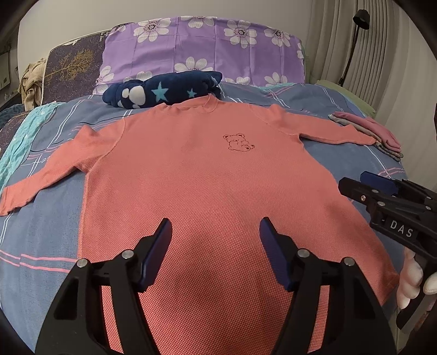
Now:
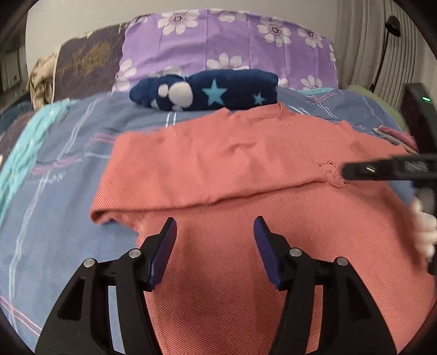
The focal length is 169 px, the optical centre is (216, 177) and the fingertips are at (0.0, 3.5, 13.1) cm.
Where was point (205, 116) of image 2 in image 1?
[148, 110]
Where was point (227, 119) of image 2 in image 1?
[162, 110]
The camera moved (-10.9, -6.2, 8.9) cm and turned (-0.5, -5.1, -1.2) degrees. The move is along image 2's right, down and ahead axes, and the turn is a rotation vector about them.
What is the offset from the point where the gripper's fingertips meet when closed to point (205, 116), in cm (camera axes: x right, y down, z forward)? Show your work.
Same point in image 1: (148, 110)
Lens distortion: too large to triangulate
Depth ≈ 28.3 cm
Right of the camera ≈ -2.0 cm
Down from the camera ≈ -10.8 cm
From the fingertips = (right, down, depth) - fingertips = (-2.0, -10.8, 28.3) - (0.0, 3.5, 13.1) = (-2.0, -14.3, 15.2) cm
Between the fingers? no
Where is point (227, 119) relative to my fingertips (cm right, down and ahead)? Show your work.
Same point in image 1: (162, 110)
Lens distortion: too large to triangulate
Depth ≈ 27.4 cm
Right of the camera ≈ 1.8 cm
Down from the camera ≈ -9.9 cm
From the fingertips = (right, down, depth) - fingertips = (1.8, -9.9, 27.4) - (0.0, 3.5, 13.1) = (1.8, -13.4, 14.3) cm
Between the fingers? no
